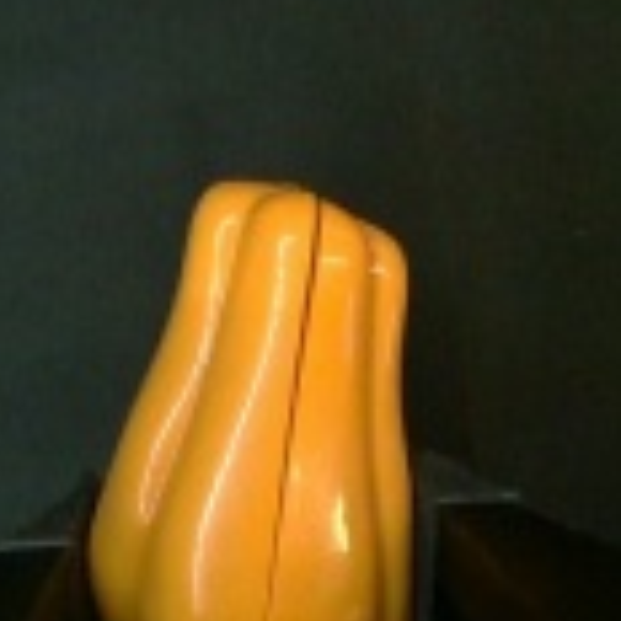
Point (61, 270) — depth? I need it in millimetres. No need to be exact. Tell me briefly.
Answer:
209 millimeters from the camera.
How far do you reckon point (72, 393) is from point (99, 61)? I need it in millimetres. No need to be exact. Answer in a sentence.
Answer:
It's about 63 millimeters.
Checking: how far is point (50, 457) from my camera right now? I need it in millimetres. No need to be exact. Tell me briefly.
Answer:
Maybe 207 millimeters.
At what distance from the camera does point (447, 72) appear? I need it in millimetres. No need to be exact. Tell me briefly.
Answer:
Approximately 221 millimeters.
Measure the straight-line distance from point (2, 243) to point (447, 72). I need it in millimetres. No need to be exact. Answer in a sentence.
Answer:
It's about 118 millimeters.
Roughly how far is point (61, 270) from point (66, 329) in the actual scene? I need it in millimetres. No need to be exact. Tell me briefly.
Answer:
Close to 11 millimeters.
